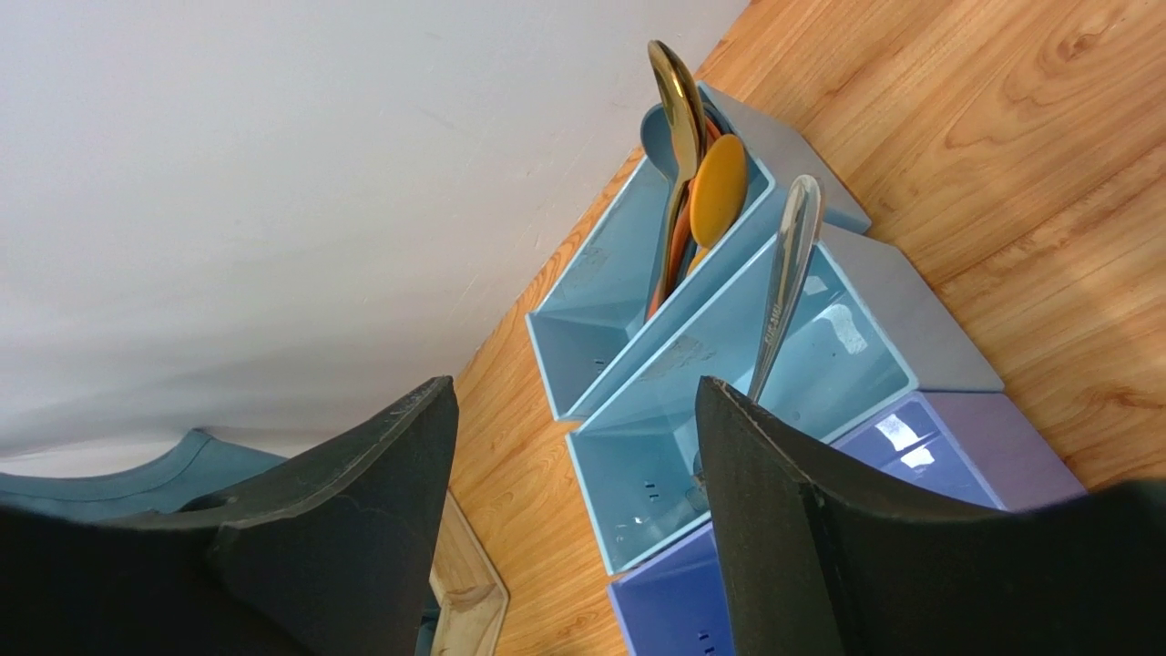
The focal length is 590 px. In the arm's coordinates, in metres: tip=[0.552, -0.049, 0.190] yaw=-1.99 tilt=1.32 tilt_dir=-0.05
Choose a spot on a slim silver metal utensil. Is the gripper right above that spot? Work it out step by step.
Slim silver metal utensil: at (783, 273)
Where the gripper would land: (906, 421)
Offset right in the picture ≈ 0.002 m
Offset up in the picture ≈ 0.049 m
Picture right, in the arm's axes = (cos(yaw), sin(yaw)) = (cos(-1.99), sin(-1.99)) = (-0.407, -0.913)
Picture up, in the arm's axes = (-sin(yaw), cos(yaw)) = (0.913, -0.407)
Move = offset right · picture right + offset up · picture up = 0.002 · (-0.407, -0.913) + 0.049 · (0.913, -0.407) = (0.044, -0.022) m
New position = tip + move = (0.552, -0.049) + (0.044, -0.022) = (0.596, -0.071) m
Length of the move = √(0.044² + (-0.022)²) = 0.049 m
Lined up (within 0.02 m)? 0.049 ≥ 0.02, so no
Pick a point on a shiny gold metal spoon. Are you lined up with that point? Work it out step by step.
Shiny gold metal spoon: at (688, 149)
Where the gripper would land: (906, 421)
Offset right in the picture ≈ -0.020 m
Offset up in the picture ≈ 0.102 m
Picture right, in the arm's axes = (cos(yaw), sin(yaw)) = (cos(-1.99), sin(-1.99)) = (-0.407, -0.913)
Picture up, in the arm's axes = (-sin(yaw), cos(yaw)) = (0.913, -0.407)
Move = offset right · picture right + offset up · picture up = -0.020 · (-0.407, -0.913) + 0.102 · (0.913, -0.407) = (0.101, -0.023) m
New position = tip + move = (0.552, -0.049) + (0.101, -0.023) = (0.653, -0.072) m
Length of the move = √(0.101² + (-0.023)²) = 0.104 m
Lined up (within 0.02 m)? 0.104 ≥ 0.02, so no
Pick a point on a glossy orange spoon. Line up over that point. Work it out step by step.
Glossy orange spoon: at (716, 184)
Where the gripper would land: (906, 421)
Offset right in the picture ≈ -0.012 m
Offset up in the picture ≈ 0.086 m
Picture right, in the arm's axes = (cos(yaw), sin(yaw)) = (cos(-1.99), sin(-1.99)) = (-0.407, -0.913)
Picture up, in the arm's axes = (-sin(yaw), cos(yaw)) = (0.913, -0.407)
Move = offset right · picture right + offset up · picture up = -0.012 · (-0.407, -0.913) + 0.086 · (0.913, -0.407) = (0.083, -0.024) m
New position = tip + move = (0.552, -0.049) + (0.083, -0.024) = (0.635, -0.073) m
Length of the move = √(0.083² + (-0.024)²) = 0.086 m
Lined up to begin with (within 0.02 m)? 0.086 ≥ 0.02, so no
